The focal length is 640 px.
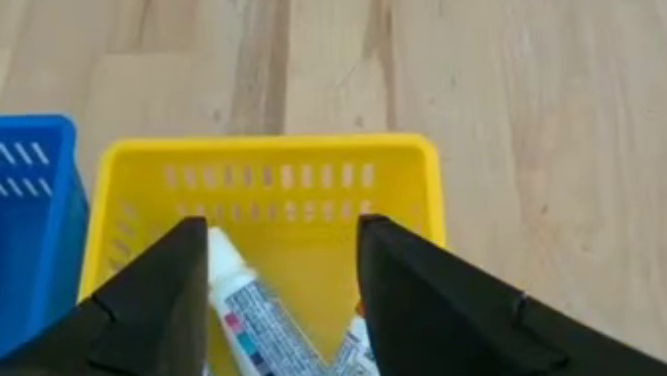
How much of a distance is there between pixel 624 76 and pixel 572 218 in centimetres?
6.9

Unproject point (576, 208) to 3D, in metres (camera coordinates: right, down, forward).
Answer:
(0.091, 0.007, 0.266)

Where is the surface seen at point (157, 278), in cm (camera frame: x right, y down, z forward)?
(-2.2, 1.1, 7.8)

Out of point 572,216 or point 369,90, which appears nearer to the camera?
point 572,216

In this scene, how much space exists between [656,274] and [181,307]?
22.6 centimetres

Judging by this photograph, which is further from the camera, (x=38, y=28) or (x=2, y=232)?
(x=38, y=28)

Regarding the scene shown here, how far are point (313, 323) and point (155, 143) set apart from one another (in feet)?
0.295

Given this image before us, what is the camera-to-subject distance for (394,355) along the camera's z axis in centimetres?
9.3

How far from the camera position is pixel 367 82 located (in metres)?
0.288

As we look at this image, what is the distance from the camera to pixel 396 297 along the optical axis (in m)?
0.091

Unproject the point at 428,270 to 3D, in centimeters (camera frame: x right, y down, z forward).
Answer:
(1.1, 1.0, 8.6)

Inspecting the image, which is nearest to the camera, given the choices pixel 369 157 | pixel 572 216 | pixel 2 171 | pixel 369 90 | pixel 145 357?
pixel 145 357

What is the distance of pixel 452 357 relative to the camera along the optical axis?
3.01 inches

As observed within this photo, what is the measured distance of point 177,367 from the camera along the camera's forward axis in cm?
7.2

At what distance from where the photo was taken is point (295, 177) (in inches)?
8.92

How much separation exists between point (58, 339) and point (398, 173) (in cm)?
16.7

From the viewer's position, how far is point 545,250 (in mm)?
260

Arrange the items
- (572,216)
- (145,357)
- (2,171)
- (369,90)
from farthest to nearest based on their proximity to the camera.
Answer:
(369,90) → (572,216) → (2,171) → (145,357)

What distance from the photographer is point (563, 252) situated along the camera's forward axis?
260 millimetres

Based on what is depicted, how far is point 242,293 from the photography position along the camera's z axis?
22.9 centimetres

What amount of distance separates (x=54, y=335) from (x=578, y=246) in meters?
0.230

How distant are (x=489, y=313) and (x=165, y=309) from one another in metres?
0.035

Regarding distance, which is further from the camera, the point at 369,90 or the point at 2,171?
the point at 369,90
